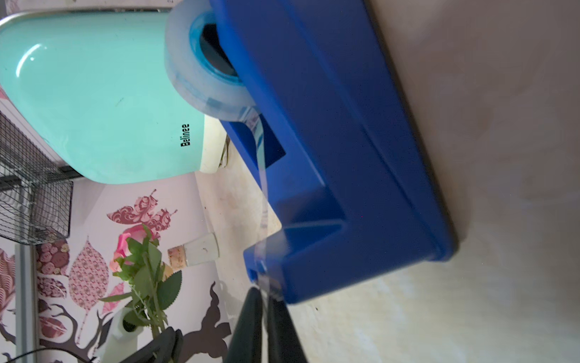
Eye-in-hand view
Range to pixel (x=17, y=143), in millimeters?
451 millimeters
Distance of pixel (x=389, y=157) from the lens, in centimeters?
8.7 centimeters
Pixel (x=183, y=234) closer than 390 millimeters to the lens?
no
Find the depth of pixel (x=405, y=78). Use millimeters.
97 millimeters
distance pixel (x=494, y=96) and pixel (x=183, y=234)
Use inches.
30.7 inches
